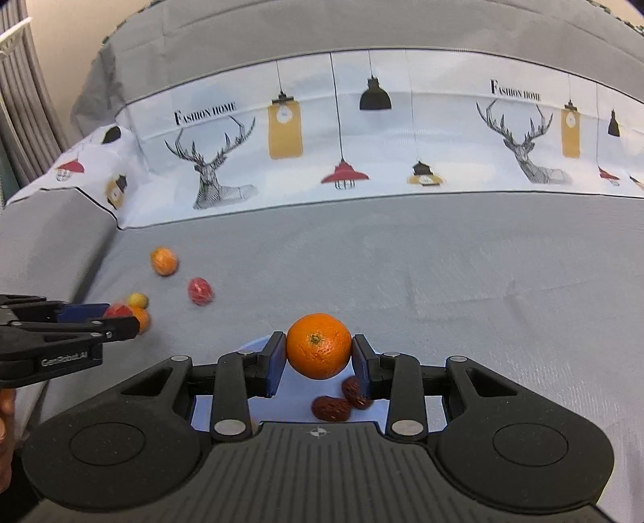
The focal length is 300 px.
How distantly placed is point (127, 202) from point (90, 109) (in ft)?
1.165

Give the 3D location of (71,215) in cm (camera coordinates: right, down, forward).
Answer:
(-40.6, -8.8, 37.4)

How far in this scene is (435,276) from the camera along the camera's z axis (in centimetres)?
32.7

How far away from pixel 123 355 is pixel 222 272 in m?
0.172

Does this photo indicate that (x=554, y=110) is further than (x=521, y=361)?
Yes

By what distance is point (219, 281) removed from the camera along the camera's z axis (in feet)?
1.231

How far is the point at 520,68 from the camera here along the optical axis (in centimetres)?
39.3

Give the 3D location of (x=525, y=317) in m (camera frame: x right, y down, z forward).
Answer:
(0.223, 0.052, 0.266)

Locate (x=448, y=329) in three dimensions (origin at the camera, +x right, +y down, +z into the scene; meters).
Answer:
(0.130, 0.060, 0.279)

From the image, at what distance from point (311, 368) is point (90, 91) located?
2.762 ft

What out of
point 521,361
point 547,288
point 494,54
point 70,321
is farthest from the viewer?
point 494,54

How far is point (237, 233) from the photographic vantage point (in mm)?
439

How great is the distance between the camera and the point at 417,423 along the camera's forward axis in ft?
0.194

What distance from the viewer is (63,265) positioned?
34.5cm

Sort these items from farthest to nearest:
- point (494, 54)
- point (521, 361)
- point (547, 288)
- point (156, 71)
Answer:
point (156, 71) → point (494, 54) → point (547, 288) → point (521, 361)

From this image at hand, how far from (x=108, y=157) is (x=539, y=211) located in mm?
780

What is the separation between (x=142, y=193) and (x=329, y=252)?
44.1 centimetres

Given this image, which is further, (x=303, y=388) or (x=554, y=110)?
(x=554, y=110)

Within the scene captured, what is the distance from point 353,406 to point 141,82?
66.3 cm

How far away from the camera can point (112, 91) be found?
18.50 inches

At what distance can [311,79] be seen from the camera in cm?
46.6

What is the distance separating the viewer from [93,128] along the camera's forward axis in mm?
589

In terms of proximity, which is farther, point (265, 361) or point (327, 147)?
point (327, 147)
